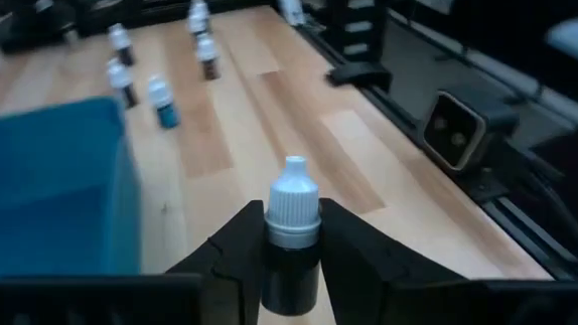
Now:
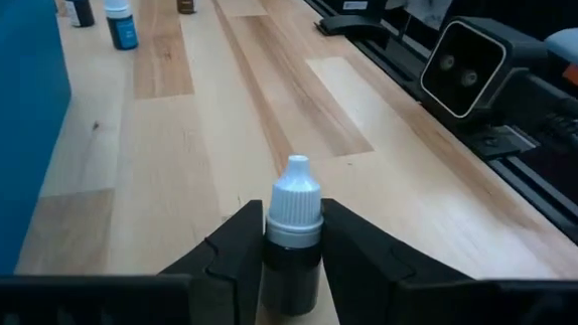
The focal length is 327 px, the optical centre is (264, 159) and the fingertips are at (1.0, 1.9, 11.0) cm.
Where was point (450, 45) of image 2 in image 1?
[441, 110]
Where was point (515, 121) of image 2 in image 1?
[500, 173]
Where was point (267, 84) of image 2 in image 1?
[290, 146]
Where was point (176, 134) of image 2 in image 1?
[228, 209]
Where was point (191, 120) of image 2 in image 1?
[237, 194]
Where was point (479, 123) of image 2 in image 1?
[473, 171]
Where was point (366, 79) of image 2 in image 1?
[374, 131]
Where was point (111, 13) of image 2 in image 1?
[157, 104]
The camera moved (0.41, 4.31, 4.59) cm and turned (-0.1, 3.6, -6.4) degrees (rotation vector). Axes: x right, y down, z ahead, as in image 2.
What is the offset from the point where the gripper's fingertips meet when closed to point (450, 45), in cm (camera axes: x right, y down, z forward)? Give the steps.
Same point in image 1: (441, 110)
Lens distortion: small
Corrected for the turn = (441, 110) rotated by (0.1, -3.6, 6.4) degrees = (420, 129)
Shift in y = 129 - 45 = 84 px
Pixels from centre = 129 - 159 = -30 px
Depth = (focal length × move down - pixels from centre × move ahead) / shift = (327 × 4.31 - (-30) × 4.59) / 84 = (1409.37 - (-137.7)) / 84 = 1547.07 / 84 = 18.4 cm
Right of the camera ≈ 10.6 cm
Down from the camera ≈ -6.5 cm
From the fingertips = (right, down, depth) - fingertips = (10.6, -6.5, 18.4) - (1.0, 1.9, 11.0) = (9.6, -8.4, 7.4) cm
Would the fingertips close on that exact spot? no
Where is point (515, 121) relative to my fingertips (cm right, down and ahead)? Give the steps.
Same point in image 1: (500, 173)
Lens distortion: small
Corrected for the turn = (500, 173) rotated by (0.1, -3.6, 6.4) degrees = (467, 196)
Shift in y = 196 - 121 = 75 px
Pixels from centre = 196 - 159 = 37 px
Depth = (focal length × move down - pixels from centre × move ahead) / shift = (327 × 4.31 - 37 × 4.59) / 75 = (1409.37 - 169.83) / 75 = 1239.54 / 75 = 16.5 cm
Right of the camera = (x - centre x) × depth / focal length = (515 - 264) × 16.5 / 327 = 12.7 cm
Down from the camera = (y - centre y) × depth / focal length = (121 - 159) × 16.5 / 327 = -1.9 cm
From the fingertips = (right, down, depth) - fingertips = (12.7, -1.9, 16.5) - (1.0, 1.9, 11.0) = (11.7, -3.8, 5.5) cm
Would the fingertips close on that exact spot? no
